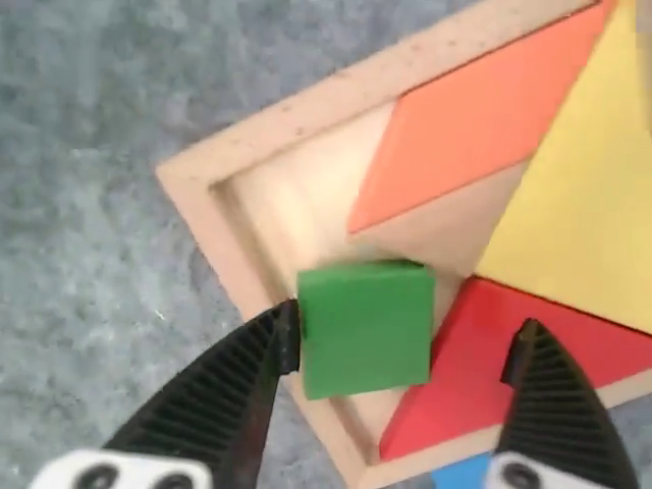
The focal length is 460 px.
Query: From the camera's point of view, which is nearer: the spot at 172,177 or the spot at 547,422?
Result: The spot at 547,422.
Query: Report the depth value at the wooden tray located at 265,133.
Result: The depth is 11.7 centimeters.
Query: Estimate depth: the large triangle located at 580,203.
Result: The depth is 12.2 centimeters.
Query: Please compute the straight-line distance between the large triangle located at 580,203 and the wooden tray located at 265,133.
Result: Approximately 8.4 centimeters.
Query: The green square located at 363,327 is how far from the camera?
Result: About 12.7 centimeters.
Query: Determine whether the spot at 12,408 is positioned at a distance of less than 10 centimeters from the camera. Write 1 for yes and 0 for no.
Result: 0
